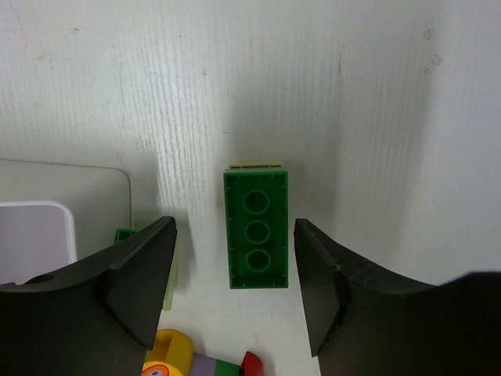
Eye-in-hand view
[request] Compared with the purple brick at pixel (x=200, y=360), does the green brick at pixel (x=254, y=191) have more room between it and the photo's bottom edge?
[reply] yes
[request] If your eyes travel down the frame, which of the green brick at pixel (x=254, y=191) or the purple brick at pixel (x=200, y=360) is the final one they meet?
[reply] the purple brick
